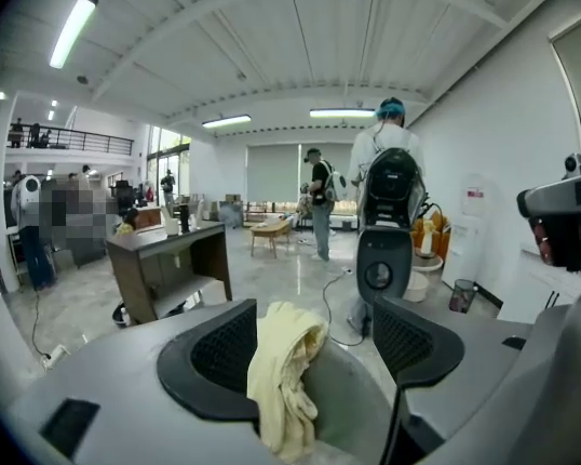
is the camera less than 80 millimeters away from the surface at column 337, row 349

no

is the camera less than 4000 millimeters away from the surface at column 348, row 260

yes

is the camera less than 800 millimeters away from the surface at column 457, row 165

no

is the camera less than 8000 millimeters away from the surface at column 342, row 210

yes

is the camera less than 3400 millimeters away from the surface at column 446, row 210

yes

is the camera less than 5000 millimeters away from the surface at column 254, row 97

yes

